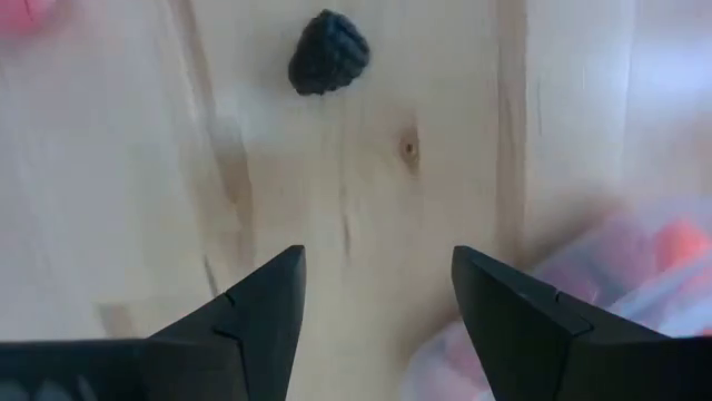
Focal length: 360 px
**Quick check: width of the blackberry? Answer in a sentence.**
I'd put it at 1.1 in.

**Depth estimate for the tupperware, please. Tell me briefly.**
Approximately 6.4 in.

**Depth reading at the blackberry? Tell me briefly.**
About 4.4 in.

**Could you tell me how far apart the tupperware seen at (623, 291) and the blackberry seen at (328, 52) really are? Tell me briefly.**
Approximately 6.5 in.

